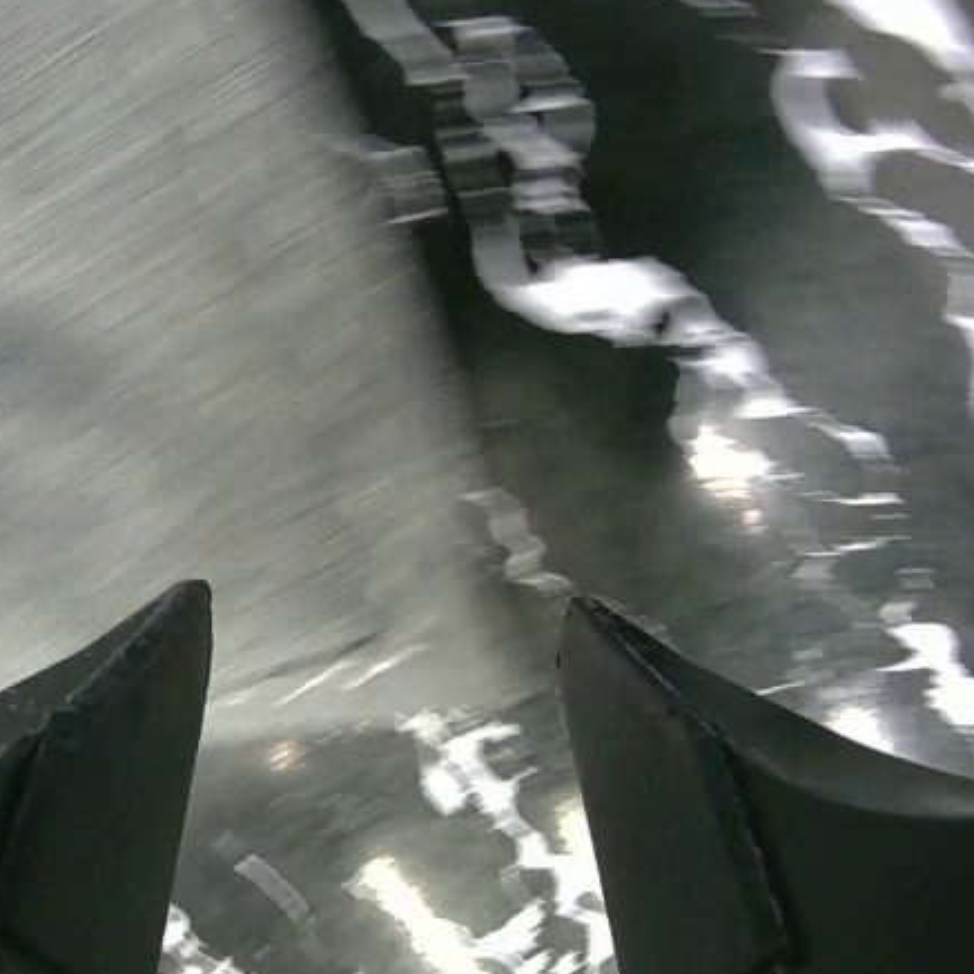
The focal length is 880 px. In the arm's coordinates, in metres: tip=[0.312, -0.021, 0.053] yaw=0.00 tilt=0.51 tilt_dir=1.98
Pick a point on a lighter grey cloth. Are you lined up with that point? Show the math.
Lighter grey cloth: pixel (43, 322)
Going straight down, the gripper lands at: (420, 514)
Gap right in the picture ≈ -0.082 m
Gap up in the picture ≈ 0.039 m
Picture right, in the arm's axes = (cos(yaw), sin(yaw)) = (cos(0.00), sin(0.00)) = (1.000, 0.000)
Picture up, in the arm's axes = (-sin(yaw), cos(yaw)) = (0.000, 1.000)
Move = gap right × picture right + gap up × picture up = -0.082 × (1.000, 0.000) + 0.039 × (0.000, 1.000) = (-0.082, 0.039) m
New position = tip + move = (0.312, -0.021) + (-0.082, 0.039) = (0.230, 0.018) m
Distance to move = √((-0.082)² + 0.039²) = 0.091 m
Lined up (within 0.02 m)? 0.091 ≥ 0.02, so no
